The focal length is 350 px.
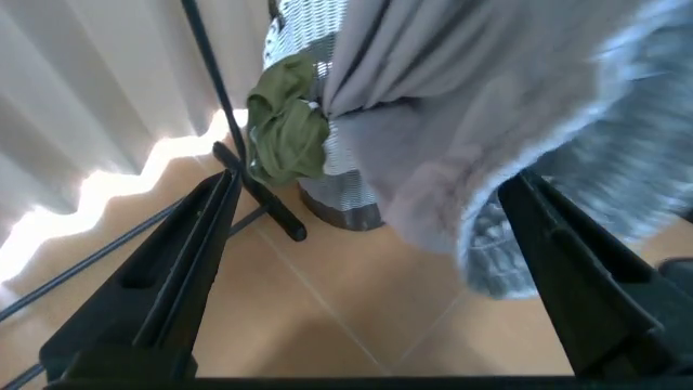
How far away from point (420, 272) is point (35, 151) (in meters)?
0.903

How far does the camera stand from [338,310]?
778 millimetres

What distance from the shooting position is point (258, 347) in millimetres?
746

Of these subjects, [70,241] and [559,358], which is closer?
[559,358]

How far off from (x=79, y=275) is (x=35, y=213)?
0.657 feet

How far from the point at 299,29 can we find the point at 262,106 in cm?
35.7

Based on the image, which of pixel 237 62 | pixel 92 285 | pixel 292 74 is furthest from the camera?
pixel 237 62

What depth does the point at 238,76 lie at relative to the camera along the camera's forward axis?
102.7cm

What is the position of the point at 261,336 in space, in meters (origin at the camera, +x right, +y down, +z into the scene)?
(-0.171, 0.305, 0.760)

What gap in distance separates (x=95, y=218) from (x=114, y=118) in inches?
10.77

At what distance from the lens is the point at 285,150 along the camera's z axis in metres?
0.479

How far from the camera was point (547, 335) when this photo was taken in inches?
29.26

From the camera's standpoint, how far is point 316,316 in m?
0.772

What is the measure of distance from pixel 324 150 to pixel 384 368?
46.2 centimetres

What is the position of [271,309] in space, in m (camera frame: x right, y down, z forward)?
(-0.156, 0.258, 0.792)

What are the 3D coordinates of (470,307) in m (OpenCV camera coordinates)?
(0.277, 0.248, 0.772)

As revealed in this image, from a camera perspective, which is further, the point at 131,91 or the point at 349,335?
the point at 131,91

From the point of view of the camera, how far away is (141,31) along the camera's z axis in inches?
30.79

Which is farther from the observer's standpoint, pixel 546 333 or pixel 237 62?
pixel 237 62

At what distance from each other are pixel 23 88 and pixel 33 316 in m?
0.490

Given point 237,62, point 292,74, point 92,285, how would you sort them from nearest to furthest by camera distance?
1. point 292,74
2. point 92,285
3. point 237,62

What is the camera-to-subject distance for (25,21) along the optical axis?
0.640 m

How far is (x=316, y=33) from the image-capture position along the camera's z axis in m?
0.812
